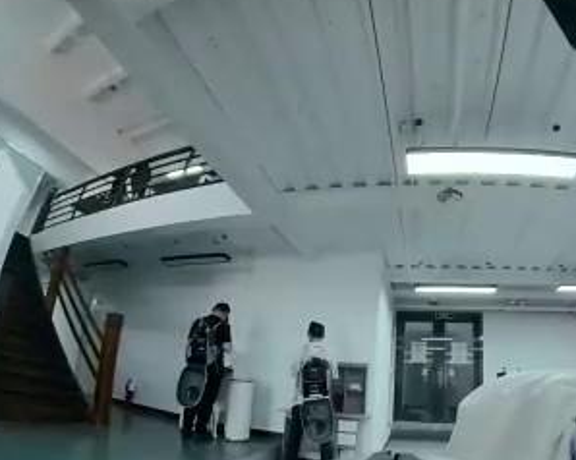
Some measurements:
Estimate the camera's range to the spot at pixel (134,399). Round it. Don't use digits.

Four hundred twenty-seven centimetres.

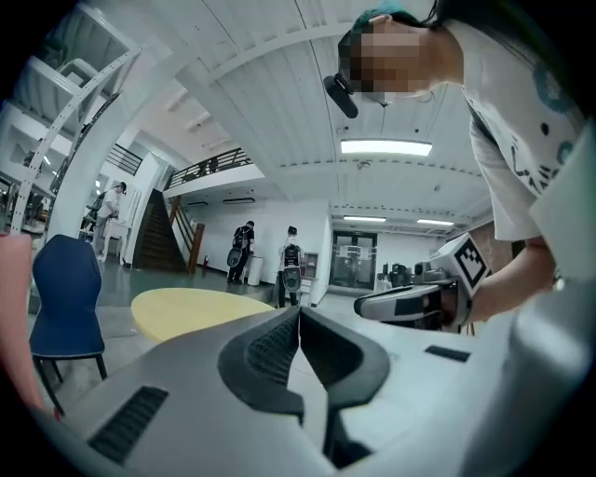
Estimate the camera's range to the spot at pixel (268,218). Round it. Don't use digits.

Four hundred six centimetres.

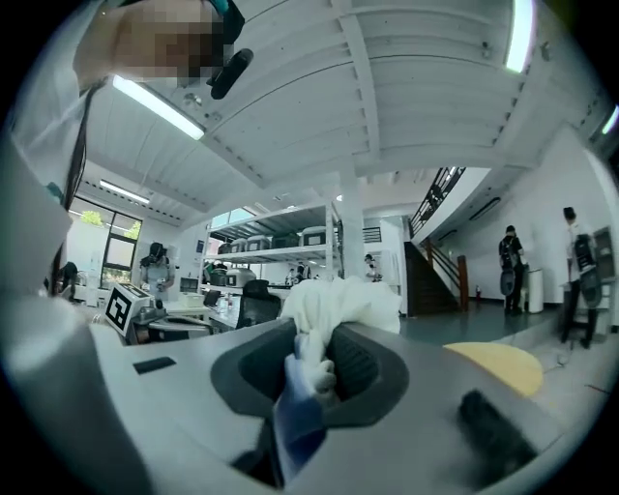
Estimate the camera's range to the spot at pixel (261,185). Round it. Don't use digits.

Two hundred forty-five centimetres.

